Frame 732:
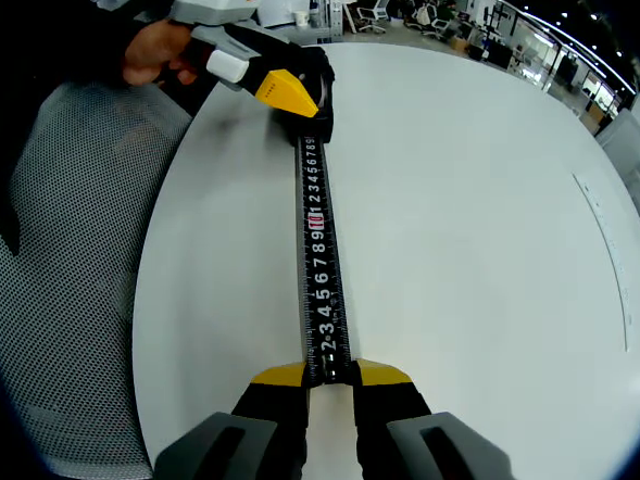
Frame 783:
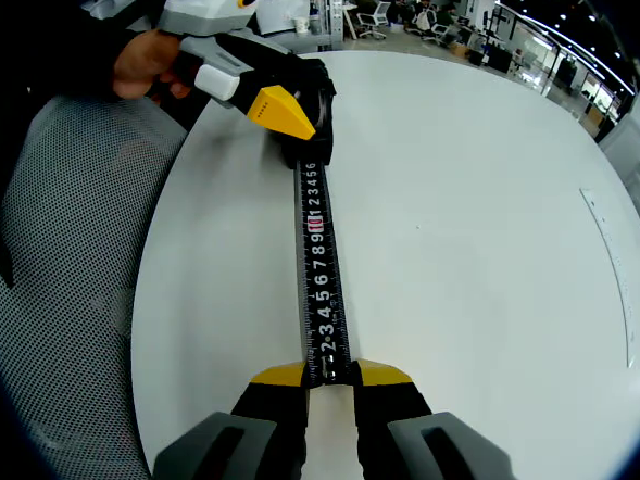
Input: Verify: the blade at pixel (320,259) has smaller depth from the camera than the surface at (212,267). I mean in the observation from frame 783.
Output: yes
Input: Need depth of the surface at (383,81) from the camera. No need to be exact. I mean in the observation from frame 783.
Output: 29 centimetres
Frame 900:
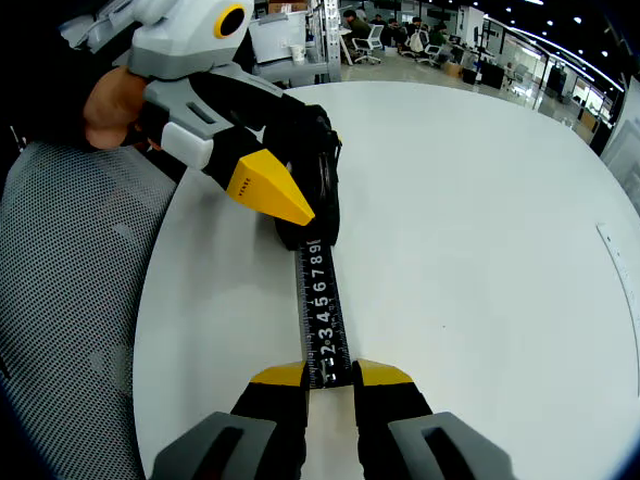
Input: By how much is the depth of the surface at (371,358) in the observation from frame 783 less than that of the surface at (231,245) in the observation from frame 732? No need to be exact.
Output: 4 centimetres
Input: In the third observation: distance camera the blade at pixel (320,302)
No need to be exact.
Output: 13 centimetres
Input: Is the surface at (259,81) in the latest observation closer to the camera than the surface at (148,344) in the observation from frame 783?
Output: no
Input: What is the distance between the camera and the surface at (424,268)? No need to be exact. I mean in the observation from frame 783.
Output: 15 centimetres
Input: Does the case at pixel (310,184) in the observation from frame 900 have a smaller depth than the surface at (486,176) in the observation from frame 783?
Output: yes
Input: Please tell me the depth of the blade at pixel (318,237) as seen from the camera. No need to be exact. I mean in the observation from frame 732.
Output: 14 centimetres
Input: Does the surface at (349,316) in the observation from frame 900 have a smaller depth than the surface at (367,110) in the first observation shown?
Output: yes
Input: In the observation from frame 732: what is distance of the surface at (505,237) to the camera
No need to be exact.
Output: 15 centimetres
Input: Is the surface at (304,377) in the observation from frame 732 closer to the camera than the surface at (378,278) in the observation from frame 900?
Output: yes
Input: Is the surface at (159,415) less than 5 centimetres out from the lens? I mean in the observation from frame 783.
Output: no
